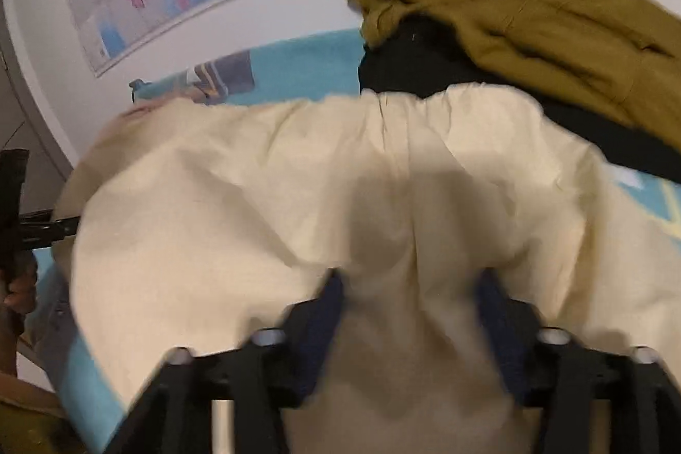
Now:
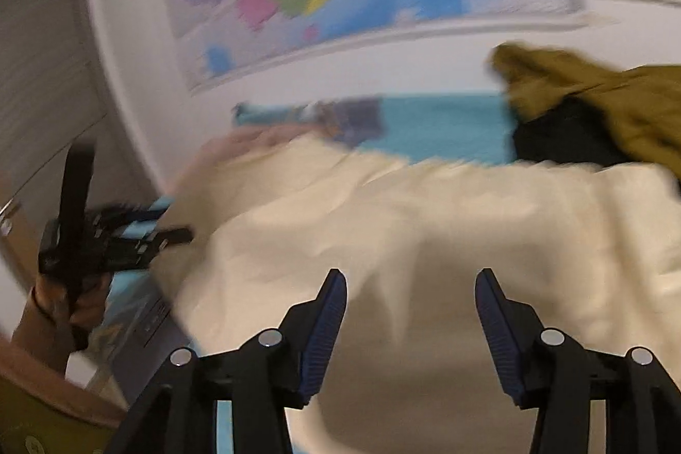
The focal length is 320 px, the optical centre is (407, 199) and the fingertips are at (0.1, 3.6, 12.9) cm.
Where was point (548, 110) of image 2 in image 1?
[393, 33]
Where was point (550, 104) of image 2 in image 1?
[394, 27]
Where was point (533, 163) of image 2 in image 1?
[378, 91]
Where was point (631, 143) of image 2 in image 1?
[486, 57]
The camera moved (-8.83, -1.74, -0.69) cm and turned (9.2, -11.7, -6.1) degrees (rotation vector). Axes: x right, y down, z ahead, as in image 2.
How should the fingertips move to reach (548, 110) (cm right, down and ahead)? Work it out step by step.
Match in image 1: (393, 33)
Lens distortion: too large to triangulate
Depth by eye ≈ 29.5 cm
Right of the camera ≈ 14.5 cm
Down from the camera ≈ -9.1 cm
From the fingertips = (right, down, depth) - fingertips = (14.5, -9.1, 29.5) - (0.1, 3.6, 12.9) = (14.4, -12.7, 16.6) cm
Between the fingers? no
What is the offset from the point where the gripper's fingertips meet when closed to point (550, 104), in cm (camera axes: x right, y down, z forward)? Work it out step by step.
Match in image 1: (394, 27)
Lens distortion: too large to triangulate
Depth by eye ≈ 29.2 cm
Right of the camera ≈ 14.6 cm
Down from the camera ≈ -9.6 cm
From the fingertips = (right, down, depth) - fingertips = (14.6, -9.6, 29.2) - (0.1, 3.6, 12.9) = (14.5, -13.2, 16.3) cm
Between the fingers? no
